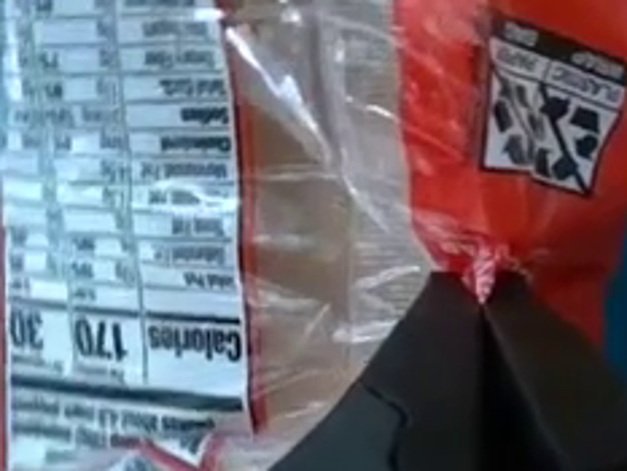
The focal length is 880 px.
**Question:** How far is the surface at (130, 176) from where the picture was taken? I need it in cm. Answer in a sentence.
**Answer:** The depth is 13.8 centimetres.

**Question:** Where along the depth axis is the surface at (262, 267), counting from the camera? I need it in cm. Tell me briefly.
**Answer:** Close to 13.1 centimetres.

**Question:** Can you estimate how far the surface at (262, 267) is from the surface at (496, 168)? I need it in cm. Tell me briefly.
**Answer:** Just about 4.1 centimetres.

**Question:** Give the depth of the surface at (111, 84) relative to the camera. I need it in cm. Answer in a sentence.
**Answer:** Its depth is about 13.9 centimetres.

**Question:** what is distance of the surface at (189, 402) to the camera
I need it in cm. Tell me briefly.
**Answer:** Estimated at 13.6 centimetres.

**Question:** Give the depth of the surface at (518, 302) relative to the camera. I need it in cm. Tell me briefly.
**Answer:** Estimated at 9.5 centimetres.

